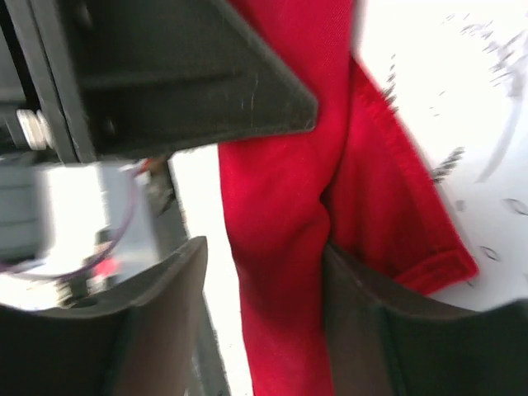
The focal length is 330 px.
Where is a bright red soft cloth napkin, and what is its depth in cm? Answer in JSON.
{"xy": [384, 214], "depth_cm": 11.7}
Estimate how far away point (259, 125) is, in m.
0.116
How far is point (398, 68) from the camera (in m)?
0.110
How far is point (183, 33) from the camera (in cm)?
9.5
